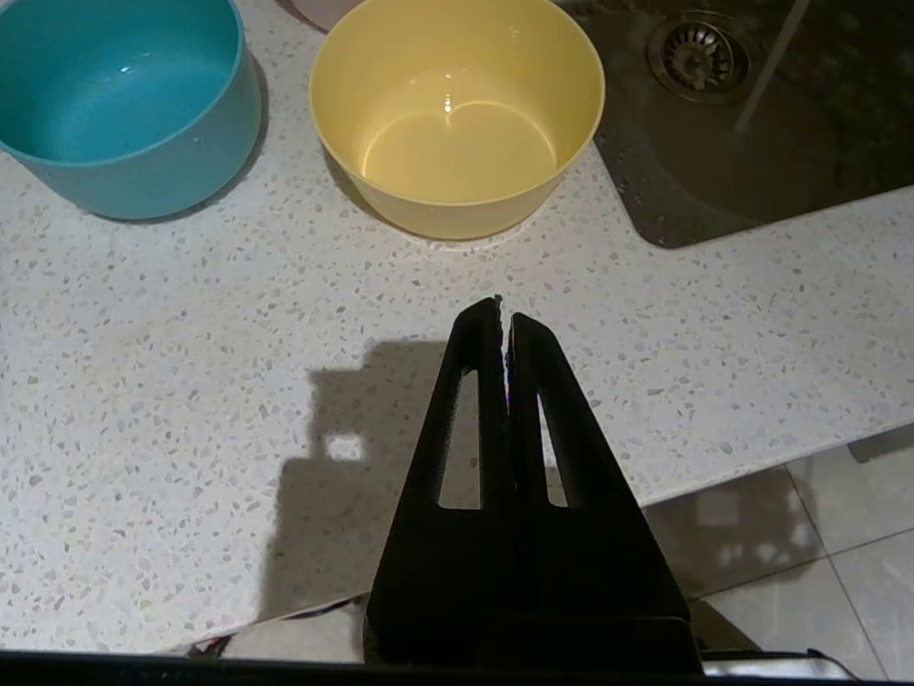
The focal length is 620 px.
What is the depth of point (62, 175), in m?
0.247
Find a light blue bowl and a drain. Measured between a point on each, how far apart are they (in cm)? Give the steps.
Light blue bowl: at (112, 82), depth ~ 31.4 cm
Drain: at (700, 46), depth ~ 32.6 cm
Gap in the image plane ~ 30.6 cm
Depth gap = 32.6 - 31.4 = 1.2 cm
Total distance = sqrt(gap in the image plane**2 + depth gap**2) = sqrt(30.6**2 + 1.2**2) = 30.6 cm
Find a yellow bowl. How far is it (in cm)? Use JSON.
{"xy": [459, 82], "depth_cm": 31.4}
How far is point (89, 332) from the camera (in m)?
0.281
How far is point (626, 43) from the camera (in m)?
0.328
